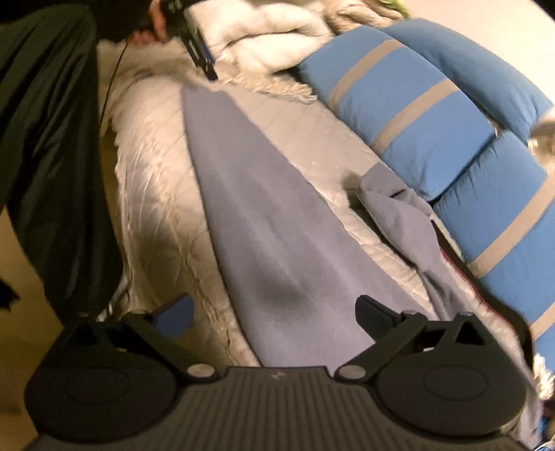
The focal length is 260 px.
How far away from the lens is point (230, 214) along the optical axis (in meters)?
0.24

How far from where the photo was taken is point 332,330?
0.20m

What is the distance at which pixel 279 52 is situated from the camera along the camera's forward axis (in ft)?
2.02

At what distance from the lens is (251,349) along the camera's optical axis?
175 mm

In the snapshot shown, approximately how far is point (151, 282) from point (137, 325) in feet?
0.52

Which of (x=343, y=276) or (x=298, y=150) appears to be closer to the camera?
(x=343, y=276)

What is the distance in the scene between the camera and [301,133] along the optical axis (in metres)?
0.48

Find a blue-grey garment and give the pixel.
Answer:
(278, 250)

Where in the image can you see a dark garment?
[56,167]

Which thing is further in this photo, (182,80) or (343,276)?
(182,80)

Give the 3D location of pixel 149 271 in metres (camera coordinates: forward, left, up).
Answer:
(0.222, 0.119, -0.034)

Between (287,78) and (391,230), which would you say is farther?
(287,78)

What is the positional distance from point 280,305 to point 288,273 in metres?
0.03

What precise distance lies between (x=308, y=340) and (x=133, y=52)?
27.43 inches

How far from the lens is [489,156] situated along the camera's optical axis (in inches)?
16.83

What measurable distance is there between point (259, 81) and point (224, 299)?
58.6 cm

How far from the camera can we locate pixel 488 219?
0.42 m

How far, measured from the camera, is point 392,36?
62.6 centimetres

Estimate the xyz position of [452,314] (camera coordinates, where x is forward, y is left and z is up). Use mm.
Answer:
(290, -250, -112)

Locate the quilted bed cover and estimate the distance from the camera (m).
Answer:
[156,194], 0.246 m
